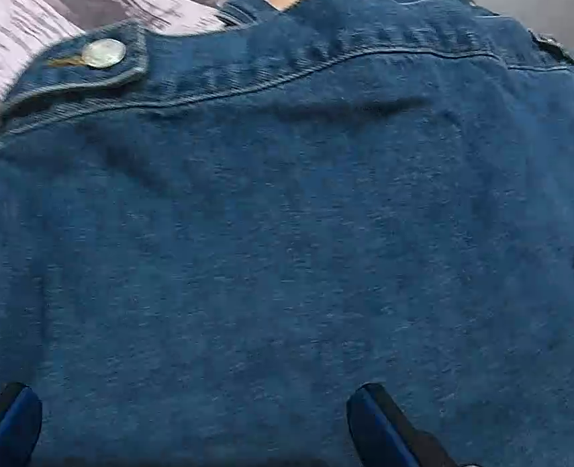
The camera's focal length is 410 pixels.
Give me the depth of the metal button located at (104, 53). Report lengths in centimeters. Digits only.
14.7
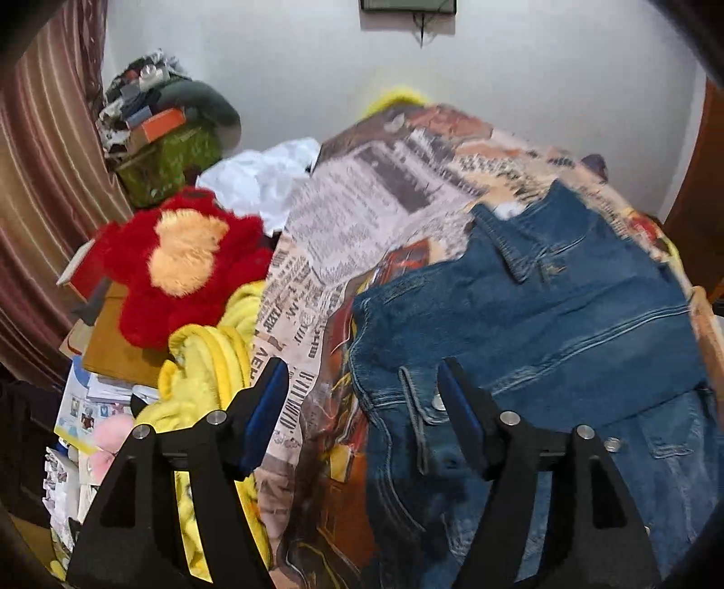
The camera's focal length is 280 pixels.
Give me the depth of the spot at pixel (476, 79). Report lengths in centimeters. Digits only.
94.2
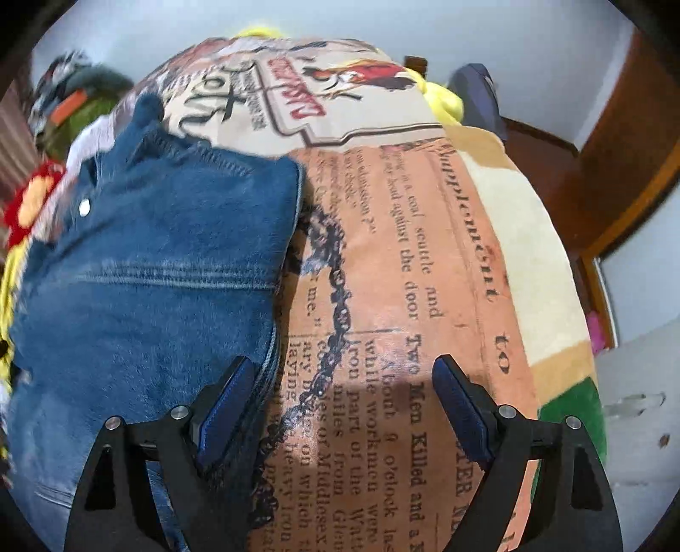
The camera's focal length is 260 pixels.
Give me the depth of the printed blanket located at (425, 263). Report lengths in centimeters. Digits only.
15.0
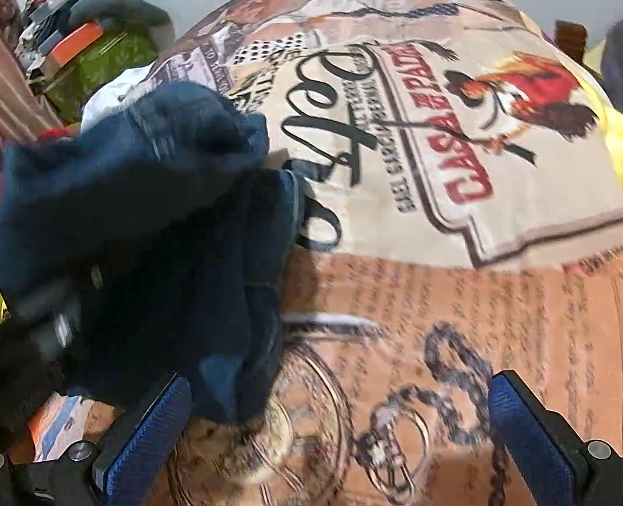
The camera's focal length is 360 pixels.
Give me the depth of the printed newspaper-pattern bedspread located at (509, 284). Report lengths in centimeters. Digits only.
20.4
